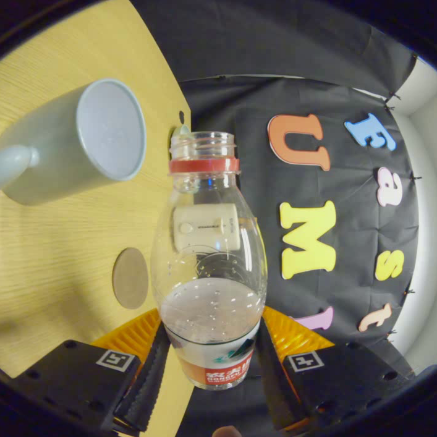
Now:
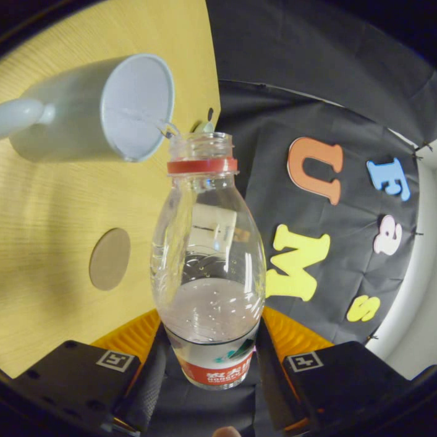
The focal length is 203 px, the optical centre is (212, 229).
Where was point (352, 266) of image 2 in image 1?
[364, 225]
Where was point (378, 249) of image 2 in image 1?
[383, 202]
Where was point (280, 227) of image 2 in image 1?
[283, 205]
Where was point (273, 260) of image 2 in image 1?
[285, 239]
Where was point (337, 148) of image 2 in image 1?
[312, 117]
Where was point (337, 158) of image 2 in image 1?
[315, 127]
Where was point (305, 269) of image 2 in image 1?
[319, 239]
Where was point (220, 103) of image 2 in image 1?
[188, 104]
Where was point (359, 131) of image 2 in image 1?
[327, 97]
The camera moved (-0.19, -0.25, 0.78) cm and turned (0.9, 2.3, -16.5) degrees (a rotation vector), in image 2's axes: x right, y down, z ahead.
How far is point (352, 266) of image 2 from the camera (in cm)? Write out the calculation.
Same point in image 1: (364, 225)
Lens distortion: too large to triangulate
Estimated depth ≈ 85.3 cm
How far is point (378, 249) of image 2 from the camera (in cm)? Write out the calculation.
Same point in image 1: (383, 202)
Lens distortion: too large to triangulate
Estimated depth ≈ 85.8 cm
